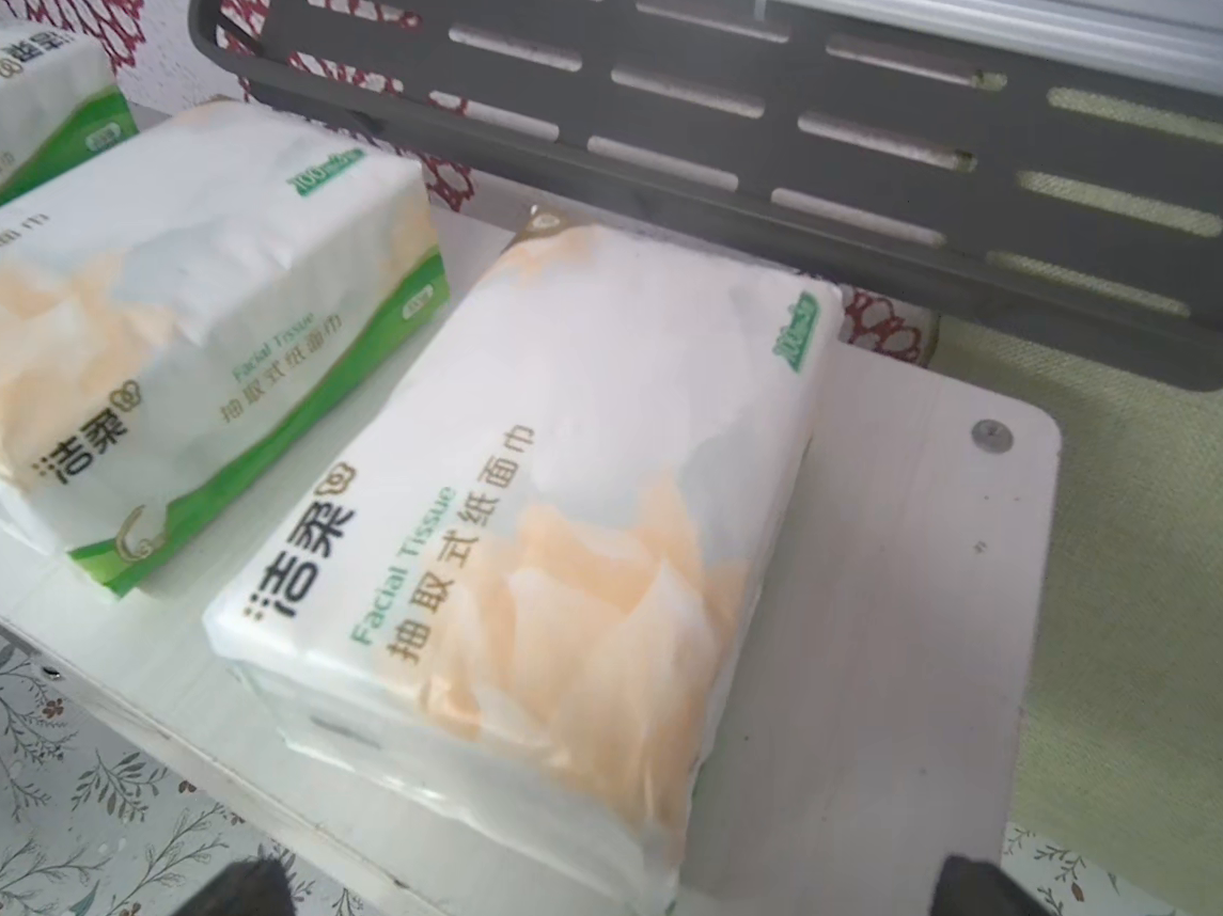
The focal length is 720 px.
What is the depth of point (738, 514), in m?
0.134
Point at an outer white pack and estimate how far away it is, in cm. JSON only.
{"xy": [486, 612], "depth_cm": 12.0}
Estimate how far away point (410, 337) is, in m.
0.248
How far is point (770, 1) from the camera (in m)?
0.315
